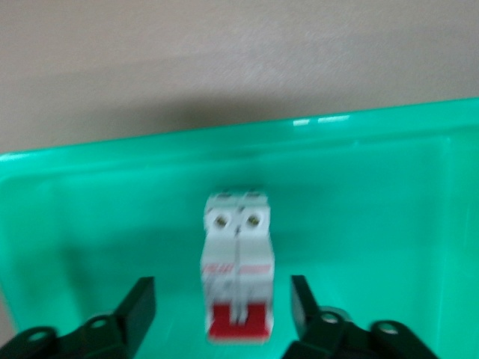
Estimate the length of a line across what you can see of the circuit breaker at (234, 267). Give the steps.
Real size ≈ 3.6 cm
Edge pixels: (200, 267), (274, 267)
Size in pixels = 274 − 200 = 74 px
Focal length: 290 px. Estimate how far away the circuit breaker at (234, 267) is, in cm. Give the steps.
Depth = focal length × real size ÷ size in pixels = 290 × 3.6 ÷ 74 = 14.1 cm
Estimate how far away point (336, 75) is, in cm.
17.9
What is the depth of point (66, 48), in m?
0.175
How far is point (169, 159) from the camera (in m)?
0.188
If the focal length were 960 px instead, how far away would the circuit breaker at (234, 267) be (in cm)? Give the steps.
Depth = focal length × real size ÷ size in pixels = 960 × 3.6 ÷ 74 = 46.7 cm
